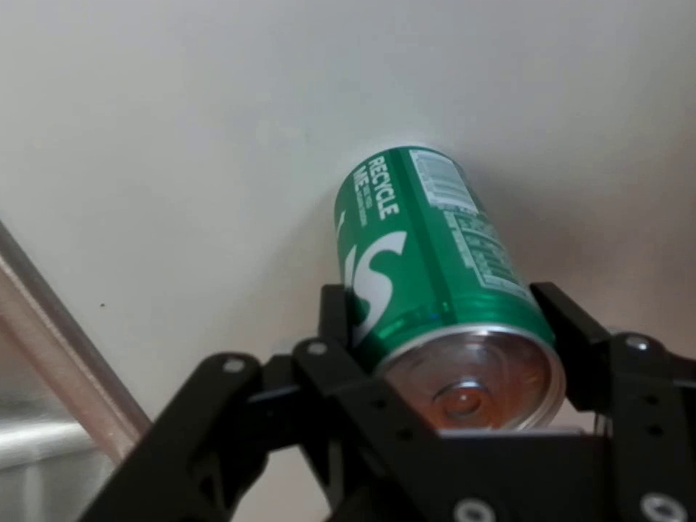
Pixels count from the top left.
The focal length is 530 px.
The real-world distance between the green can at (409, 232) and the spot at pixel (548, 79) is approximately 9 centimetres.
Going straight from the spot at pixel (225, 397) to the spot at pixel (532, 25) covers 16 centimetres.
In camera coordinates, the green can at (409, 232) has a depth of 16 centimetres.
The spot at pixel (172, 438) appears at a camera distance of 9 centimetres.
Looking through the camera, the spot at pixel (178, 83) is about 19 centimetres away.
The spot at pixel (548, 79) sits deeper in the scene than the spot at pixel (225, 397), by 9 centimetres.
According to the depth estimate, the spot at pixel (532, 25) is 19 centimetres from the camera.
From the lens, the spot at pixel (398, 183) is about 18 centimetres away.
